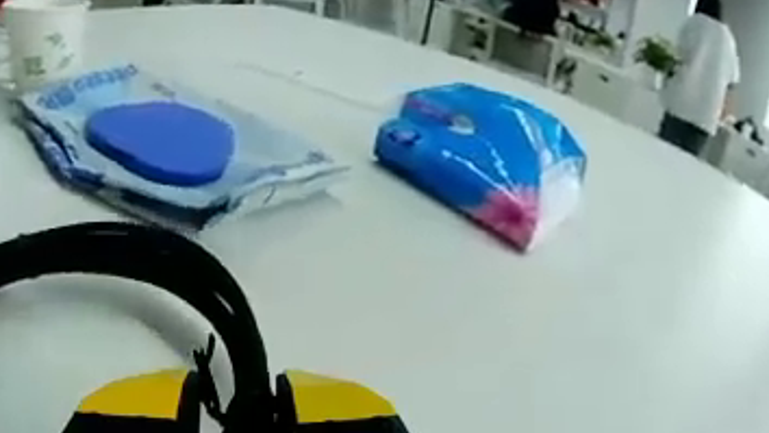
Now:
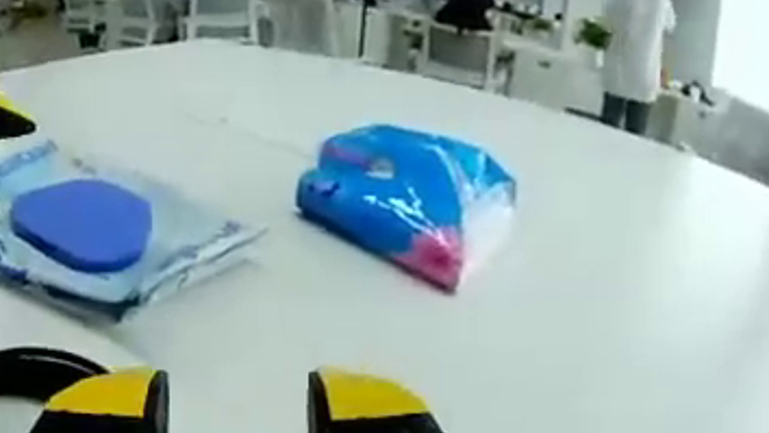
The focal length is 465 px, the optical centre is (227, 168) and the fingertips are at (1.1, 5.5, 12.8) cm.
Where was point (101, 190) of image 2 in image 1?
[181, 112]
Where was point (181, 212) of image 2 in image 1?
[266, 137]
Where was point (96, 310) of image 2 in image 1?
[176, 217]
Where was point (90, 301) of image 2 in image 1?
[171, 206]
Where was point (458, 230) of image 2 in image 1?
[535, 191]
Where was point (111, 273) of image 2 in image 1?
[191, 186]
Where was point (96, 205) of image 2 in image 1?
[176, 125]
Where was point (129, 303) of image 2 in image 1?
[215, 209]
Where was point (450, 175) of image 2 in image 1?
[530, 138]
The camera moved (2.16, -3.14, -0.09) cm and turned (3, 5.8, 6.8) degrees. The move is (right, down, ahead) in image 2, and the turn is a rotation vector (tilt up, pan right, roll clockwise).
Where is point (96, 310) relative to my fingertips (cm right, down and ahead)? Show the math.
Match in image 1: (176, 217)
Lens distortion: too large to triangulate
Estimated depth ≈ 21.2 cm
Right of the camera ≈ -6.4 cm
Down from the camera ≈ 6.9 cm
From the fingertips = (right, down, depth) − fingertips = (-6.4, 6.9, 21.2) − (1.1, 5.5, 12.8) = (-7.5, 1.4, 8.4) cm
Would closing now pinch that exact spot? no
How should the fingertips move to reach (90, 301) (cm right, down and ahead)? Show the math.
Match in image 1: (171, 206)
Lens distortion: too large to triangulate
Estimated depth ≈ 21.3 cm
Right of the camera ≈ -6.7 cm
Down from the camera ≈ 6.5 cm
From the fingertips = (right, down, depth) − fingertips = (-6.7, 6.5, 21.3) − (1.1, 5.5, 12.8) = (-7.8, 1.0, 8.5) cm
Would closing now pinch that exact spot? no
